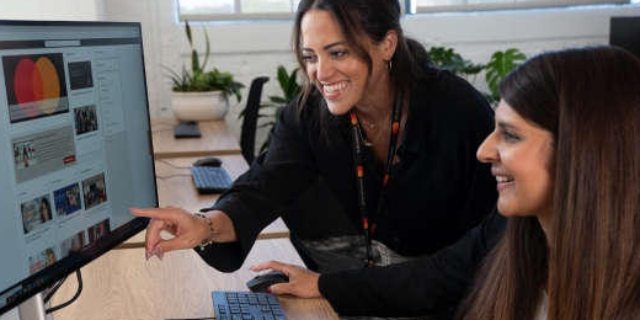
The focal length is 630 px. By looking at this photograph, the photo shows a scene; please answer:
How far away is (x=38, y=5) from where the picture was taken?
3356 millimetres

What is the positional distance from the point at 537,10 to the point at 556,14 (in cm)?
14

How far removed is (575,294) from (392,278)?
44 centimetres

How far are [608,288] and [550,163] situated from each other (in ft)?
0.63

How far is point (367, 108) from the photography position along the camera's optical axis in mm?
1618

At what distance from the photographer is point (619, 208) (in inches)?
32.8

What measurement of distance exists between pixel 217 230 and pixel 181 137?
6.11 ft

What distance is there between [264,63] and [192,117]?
1.03 meters

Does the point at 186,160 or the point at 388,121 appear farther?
the point at 186,160

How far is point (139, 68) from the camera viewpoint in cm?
104

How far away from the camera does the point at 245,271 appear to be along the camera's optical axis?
4.43 ft

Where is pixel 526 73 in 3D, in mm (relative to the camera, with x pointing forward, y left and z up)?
(952, -311, 131)

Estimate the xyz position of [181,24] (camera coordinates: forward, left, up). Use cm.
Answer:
(426, 94, 93)

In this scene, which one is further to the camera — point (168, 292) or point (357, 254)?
point (357, 254)

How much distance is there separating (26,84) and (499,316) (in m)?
0.81

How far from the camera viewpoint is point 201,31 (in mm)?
4213

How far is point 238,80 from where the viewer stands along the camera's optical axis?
4.35 m

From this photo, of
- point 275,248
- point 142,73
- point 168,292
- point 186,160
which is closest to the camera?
point 142,73

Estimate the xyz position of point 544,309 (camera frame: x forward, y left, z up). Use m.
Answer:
(1.04, -0.37, -0.25)

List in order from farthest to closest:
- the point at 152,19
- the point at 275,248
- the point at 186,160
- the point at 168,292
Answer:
the point at 152,19
the point at 186,160
the point at 275,248
the point at 168,292

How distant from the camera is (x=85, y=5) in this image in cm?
361

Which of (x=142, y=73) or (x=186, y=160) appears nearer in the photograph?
(x=142, y=73)

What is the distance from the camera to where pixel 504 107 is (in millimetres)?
980
